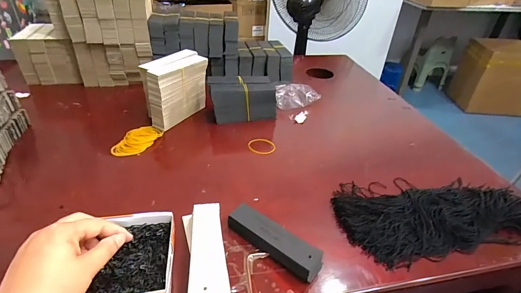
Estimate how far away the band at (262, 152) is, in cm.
57.8
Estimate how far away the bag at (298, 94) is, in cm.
72.6
